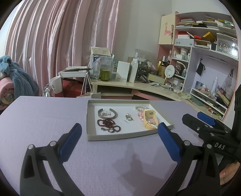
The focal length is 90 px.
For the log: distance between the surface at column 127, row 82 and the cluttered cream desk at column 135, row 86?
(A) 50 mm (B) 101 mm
(B) 101 mm
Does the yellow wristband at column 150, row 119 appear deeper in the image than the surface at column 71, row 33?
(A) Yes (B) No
(B) No
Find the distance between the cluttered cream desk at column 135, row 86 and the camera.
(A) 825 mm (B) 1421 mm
(A) 825 mm
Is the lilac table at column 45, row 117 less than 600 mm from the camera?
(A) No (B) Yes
(B) Yes
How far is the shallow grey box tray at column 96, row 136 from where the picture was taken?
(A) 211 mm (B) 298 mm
(A) 211 mm
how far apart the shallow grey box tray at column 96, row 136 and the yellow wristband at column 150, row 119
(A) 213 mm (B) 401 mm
(A) 213 mm
